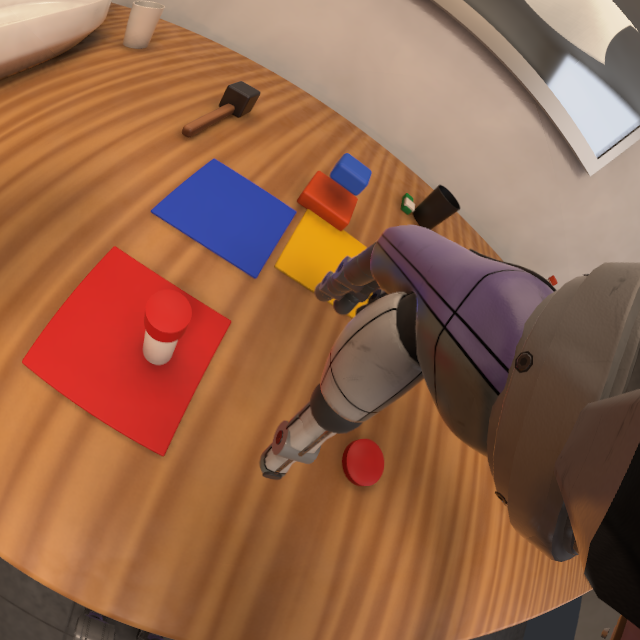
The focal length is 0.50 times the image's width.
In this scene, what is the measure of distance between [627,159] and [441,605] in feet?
3.794

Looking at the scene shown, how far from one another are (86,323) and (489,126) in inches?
37.48

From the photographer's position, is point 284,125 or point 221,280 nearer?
point 221,280

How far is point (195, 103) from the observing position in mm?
419

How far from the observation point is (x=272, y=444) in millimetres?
139

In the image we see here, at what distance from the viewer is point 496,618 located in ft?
0.942

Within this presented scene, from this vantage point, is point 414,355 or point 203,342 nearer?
point 414,355

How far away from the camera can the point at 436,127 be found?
0.723 m

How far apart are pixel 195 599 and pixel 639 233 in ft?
4.576

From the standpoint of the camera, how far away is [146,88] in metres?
0.374

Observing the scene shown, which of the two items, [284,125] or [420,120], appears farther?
[420,120]

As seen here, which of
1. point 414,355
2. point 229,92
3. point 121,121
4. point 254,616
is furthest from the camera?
point 229,92

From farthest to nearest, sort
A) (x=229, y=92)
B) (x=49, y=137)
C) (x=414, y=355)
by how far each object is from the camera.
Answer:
(x=229, y=92), (x=49, y=137), (x=414, y=355)

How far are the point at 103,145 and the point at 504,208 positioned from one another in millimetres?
1010

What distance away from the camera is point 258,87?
0.555 metres

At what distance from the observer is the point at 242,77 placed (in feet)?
1.789

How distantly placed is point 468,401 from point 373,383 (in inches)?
1.43

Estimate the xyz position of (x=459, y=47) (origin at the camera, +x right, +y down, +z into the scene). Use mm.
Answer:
(346, -676, 532)

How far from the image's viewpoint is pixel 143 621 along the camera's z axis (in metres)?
0.134

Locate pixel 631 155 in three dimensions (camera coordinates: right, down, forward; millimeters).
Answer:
(917, -484, 522)

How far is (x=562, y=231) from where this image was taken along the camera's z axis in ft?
2.647

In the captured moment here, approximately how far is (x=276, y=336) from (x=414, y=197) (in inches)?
21.33

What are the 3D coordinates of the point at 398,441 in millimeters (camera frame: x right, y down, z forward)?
(91, 140, 343)
